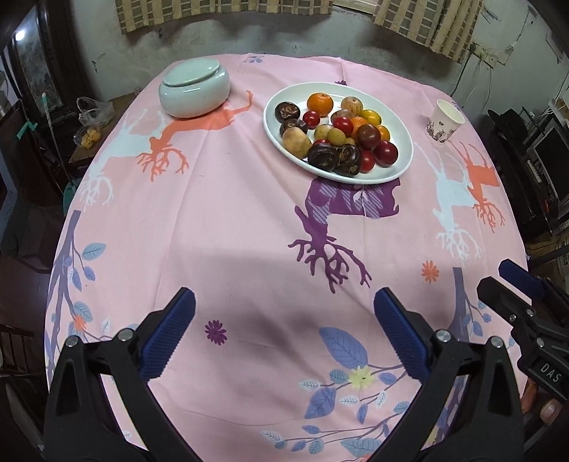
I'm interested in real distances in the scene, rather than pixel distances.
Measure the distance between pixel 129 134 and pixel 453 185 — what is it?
61.9 cm

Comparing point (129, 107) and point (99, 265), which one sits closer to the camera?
point (99, 265)

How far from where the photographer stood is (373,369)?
8.20 inches

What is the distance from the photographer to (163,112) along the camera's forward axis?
0.350 meters

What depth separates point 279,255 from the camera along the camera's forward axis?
25.8cm

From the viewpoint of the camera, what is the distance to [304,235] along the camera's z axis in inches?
10.30

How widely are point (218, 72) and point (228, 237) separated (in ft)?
0.979

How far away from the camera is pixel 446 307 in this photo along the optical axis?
0.240 meters

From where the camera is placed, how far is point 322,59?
457mm

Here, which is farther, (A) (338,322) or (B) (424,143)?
(B) (424,143)

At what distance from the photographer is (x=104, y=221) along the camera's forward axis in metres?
0.243

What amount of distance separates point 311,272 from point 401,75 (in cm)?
113.1

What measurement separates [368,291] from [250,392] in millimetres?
179

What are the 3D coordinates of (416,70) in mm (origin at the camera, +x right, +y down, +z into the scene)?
(660, -795, 732)

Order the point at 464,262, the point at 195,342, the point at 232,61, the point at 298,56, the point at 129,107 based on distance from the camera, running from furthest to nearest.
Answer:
1. the point at 298,56
2. the point at 232,61
3. the point at 129,107
4. the point at 464,262
5. the point at 195,342

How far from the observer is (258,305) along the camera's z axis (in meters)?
0.234

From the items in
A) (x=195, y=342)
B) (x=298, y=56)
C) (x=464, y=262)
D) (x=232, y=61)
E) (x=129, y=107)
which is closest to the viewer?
(x=195, y=342)

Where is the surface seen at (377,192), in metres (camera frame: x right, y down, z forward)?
(0.138, -0.056, 0.305)

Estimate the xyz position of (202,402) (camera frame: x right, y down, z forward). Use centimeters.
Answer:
(-9.1, 19.2, 18.0)

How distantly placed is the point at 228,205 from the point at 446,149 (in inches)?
17.85

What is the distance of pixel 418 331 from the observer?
6.9 cm

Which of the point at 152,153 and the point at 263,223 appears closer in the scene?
the point at 263,223

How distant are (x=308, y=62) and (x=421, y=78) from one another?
2.609ft
